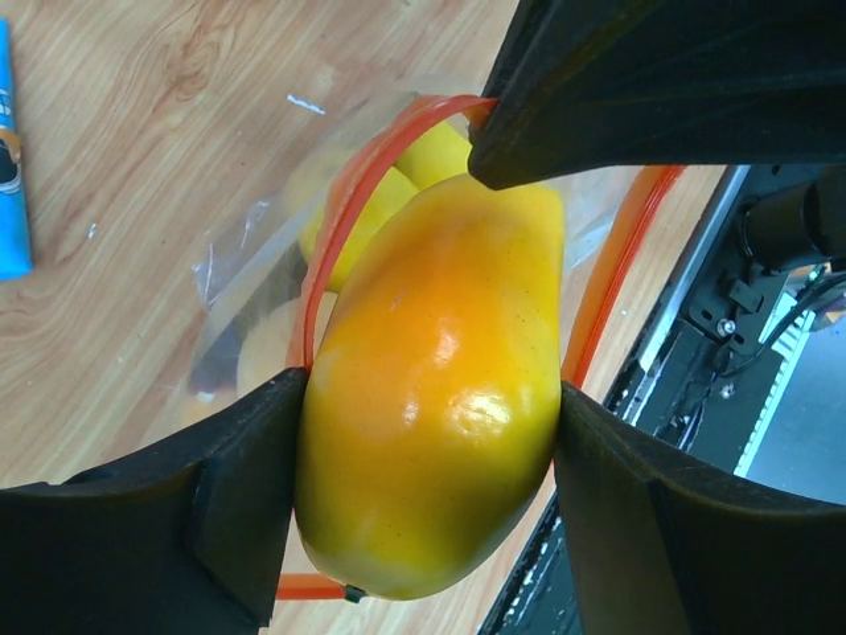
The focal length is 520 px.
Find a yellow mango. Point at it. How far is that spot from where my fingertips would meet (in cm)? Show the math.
Where the fingertips would meet: at (428, 386), depth ~ 14.9 cm
Yellow mango: at (432, 393), depth ~ 10.9 cm
Forward = object depth - fingertip depth = 10.9 - 14.9 = -4.0 cm
Right of the fingertips ~ 0.1 cm
Down from the fingertips ~ -0.3 cm
Total distance = sqrt(forward**2 + right**2 + down**2) = sqrt((-4.0)**2 + 0.1**2 + (-0.3)**2) = 4.0 cm
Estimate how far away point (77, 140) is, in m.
0.314
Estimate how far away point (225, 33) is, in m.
0.338
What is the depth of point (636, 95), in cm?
8.4
